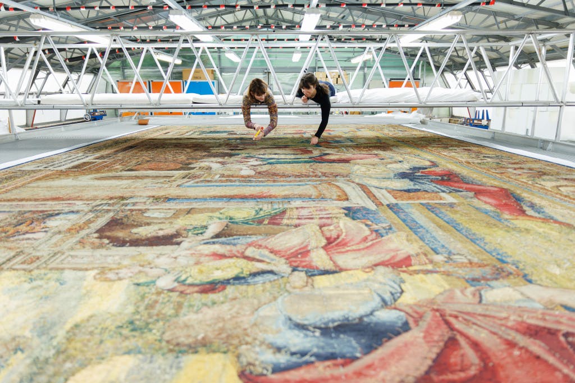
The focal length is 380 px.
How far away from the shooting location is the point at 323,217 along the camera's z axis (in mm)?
2387

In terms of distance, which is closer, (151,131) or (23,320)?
(23,320)

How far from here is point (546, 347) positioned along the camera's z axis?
1178 mm

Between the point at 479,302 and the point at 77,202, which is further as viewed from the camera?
the point at 77,202

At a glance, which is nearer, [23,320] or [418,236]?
[23,320]

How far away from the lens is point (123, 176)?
3.69 metres

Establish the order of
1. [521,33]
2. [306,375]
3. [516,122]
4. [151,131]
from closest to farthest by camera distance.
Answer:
[306,375] → [521,33] → [151,131] → [516,122]

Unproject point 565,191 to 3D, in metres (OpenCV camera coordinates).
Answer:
(2.18, 0.00, 2.97)

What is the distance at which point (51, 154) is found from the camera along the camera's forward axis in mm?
4941

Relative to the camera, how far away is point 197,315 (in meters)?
1.37

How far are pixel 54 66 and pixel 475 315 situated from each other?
21.2 meters

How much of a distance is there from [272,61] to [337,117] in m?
9.33

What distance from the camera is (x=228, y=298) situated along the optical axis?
4.83 feet

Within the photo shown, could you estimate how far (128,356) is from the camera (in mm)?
1161

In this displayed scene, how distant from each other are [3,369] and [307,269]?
1.11 metres

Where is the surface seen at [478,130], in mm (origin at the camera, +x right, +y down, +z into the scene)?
(3692, -1191, 7348)

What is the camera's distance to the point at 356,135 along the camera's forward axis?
6.96 metres

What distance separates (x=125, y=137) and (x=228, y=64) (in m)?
13.8

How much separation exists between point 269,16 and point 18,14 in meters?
10.0

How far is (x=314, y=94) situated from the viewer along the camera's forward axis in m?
4.96

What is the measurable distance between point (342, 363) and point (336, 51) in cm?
2030

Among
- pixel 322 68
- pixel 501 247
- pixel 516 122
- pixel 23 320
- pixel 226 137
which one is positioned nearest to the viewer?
pixel 23 320

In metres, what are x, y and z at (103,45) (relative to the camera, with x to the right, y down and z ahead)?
(-3.34, -2.64, 6.88)
